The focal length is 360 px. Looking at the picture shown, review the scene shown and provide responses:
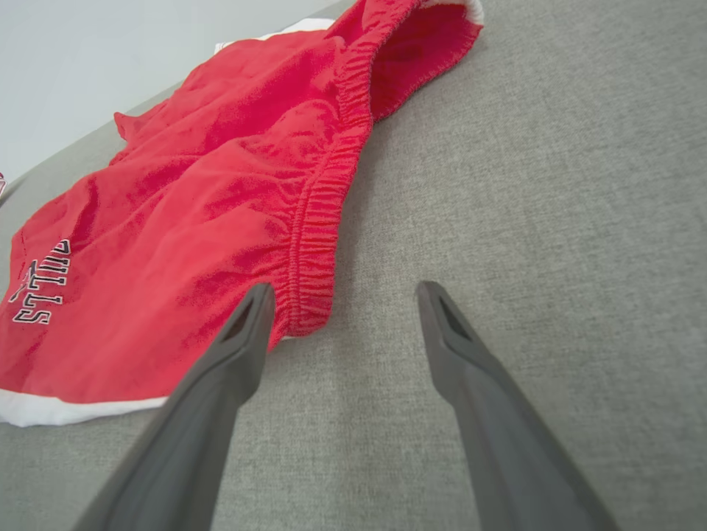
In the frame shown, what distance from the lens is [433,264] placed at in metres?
0.133

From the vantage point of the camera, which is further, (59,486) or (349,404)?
(59,486)

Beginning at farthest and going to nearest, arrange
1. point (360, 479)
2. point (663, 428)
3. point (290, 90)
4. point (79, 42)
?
point (79, 42)
point (290, 90)
point (360, 479)
point (663, 428)

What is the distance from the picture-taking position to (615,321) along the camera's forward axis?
107 millimetres

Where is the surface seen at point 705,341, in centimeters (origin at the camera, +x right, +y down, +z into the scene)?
(9.3, 2.0, 9.7)

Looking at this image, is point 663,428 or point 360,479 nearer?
point 663,428

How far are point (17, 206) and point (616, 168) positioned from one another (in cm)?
49.4

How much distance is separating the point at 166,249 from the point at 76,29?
530 mm

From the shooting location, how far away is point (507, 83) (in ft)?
0.537

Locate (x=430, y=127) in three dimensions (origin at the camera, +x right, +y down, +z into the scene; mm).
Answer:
(35, -62, 166)

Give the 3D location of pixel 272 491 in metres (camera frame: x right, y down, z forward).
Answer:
(-0.027, 0.076, 0.120)

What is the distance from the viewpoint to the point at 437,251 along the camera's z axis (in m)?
0.135

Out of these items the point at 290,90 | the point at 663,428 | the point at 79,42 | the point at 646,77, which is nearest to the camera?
the point at 663,428

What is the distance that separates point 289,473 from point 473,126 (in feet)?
0.502

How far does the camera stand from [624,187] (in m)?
0.123

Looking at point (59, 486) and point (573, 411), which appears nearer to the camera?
point (573, 411)

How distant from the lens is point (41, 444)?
17.0 centimetres

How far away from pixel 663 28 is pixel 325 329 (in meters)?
0.187

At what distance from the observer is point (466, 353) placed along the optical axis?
0.269 ft

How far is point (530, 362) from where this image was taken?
110 mm

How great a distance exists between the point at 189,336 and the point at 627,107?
0.188m

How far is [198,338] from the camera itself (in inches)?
5.46

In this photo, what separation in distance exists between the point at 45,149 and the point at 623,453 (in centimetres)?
84.4
